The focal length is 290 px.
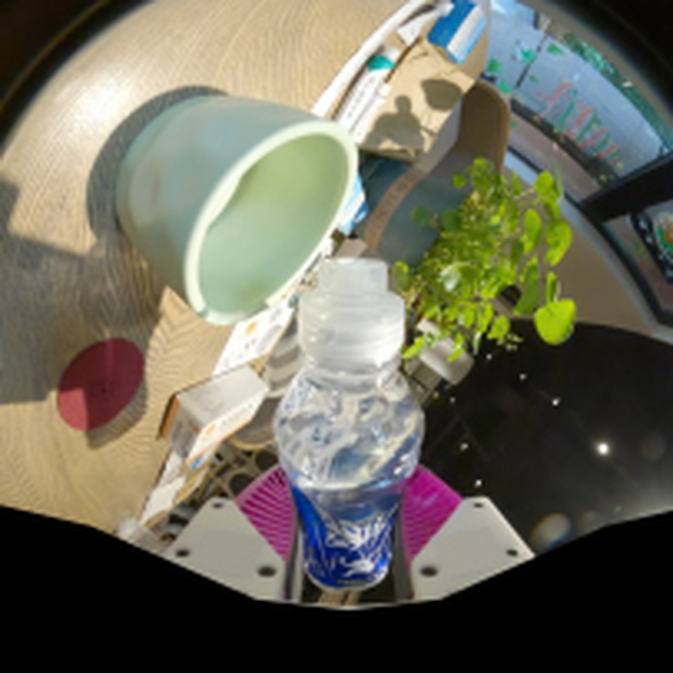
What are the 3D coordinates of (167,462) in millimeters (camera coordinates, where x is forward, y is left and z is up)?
(356, 262, -189)

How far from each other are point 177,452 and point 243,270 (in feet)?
0.864

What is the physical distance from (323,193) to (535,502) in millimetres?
3347

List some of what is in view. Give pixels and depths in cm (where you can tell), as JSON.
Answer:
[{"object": "table", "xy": [44, 293]}, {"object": "pale green cup", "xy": [243, 203], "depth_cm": 16.2}, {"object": "red disc", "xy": [101, 382]}, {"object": "leafy plant", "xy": [498, 270]}]

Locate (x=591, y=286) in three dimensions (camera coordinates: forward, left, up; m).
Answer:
(1.555, -1.986, 0.418)

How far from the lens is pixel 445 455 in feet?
13.875

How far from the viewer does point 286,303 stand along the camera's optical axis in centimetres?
40.7

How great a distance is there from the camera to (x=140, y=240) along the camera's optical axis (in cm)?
9.5

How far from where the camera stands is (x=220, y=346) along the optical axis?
31.4 cm

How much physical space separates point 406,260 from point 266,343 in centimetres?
24.8

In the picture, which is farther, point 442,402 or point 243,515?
point 442,402

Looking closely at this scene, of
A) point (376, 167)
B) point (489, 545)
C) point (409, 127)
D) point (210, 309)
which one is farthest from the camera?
point (376, 167)

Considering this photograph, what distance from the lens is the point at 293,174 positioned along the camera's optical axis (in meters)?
0.143

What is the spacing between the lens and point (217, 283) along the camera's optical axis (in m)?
0.137

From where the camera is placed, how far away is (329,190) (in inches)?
5.60

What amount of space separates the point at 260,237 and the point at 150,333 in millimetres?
116

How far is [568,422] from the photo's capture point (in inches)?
88.14

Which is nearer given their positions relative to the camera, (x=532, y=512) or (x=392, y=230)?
(x=392, y=230)
